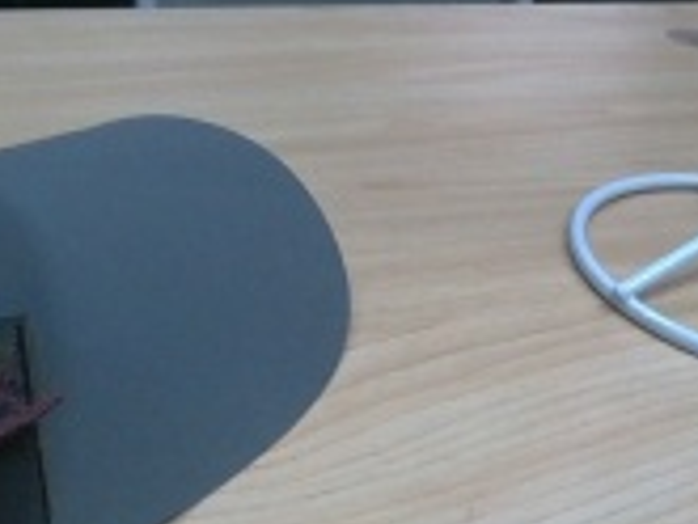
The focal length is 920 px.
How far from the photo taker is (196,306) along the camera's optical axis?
222 mm

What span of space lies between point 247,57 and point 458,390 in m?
0.279

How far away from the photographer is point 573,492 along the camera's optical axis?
200 mm

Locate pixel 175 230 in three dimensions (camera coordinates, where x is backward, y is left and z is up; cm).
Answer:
(-23.5, 4.3, 0.8)

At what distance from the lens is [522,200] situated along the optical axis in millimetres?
335

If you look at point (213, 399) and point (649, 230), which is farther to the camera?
point (649, 230)

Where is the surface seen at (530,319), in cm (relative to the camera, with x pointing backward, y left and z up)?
(-26.4, -5.3, -1.7)

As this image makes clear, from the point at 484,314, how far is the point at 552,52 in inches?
11.22

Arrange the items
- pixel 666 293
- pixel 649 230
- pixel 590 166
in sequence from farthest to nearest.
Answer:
pixel 590 166, pixel 649 230, pixel 666 293

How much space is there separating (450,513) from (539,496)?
2.1 centimetres

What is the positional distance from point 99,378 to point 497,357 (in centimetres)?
10.5

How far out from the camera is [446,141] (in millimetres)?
380

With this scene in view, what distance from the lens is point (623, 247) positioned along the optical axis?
12.02 inches

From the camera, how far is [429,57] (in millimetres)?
486

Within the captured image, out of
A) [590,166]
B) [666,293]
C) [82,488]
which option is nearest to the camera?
[82,488]

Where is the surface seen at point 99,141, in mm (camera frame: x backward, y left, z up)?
(-261, 68, 33)

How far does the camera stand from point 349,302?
254mm

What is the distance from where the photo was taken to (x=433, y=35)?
20.41 inches

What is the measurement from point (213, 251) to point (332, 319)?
0.036 meters

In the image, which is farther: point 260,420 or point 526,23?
point 526,23

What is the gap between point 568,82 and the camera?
0.463 meters

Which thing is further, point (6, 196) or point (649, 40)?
point (649, 40)

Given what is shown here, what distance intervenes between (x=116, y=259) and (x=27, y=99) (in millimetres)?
206
